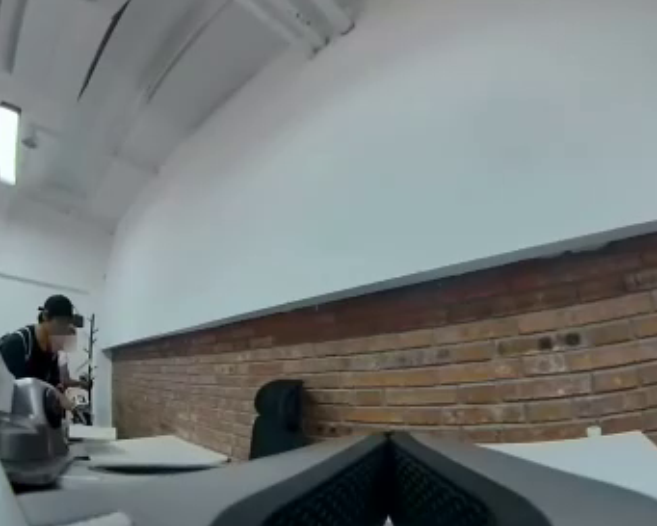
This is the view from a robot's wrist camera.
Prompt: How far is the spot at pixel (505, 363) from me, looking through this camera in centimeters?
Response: 65.2 centimetres

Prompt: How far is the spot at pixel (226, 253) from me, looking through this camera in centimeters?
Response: 145.2 centimetres

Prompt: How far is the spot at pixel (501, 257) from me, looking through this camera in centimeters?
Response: 63.6 centimetres

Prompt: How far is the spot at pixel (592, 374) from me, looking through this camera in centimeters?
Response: 49.3 centimetres

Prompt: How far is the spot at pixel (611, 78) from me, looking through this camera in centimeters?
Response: 49.1 centimetres

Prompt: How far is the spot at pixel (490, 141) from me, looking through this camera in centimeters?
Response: 70.0 centimetres

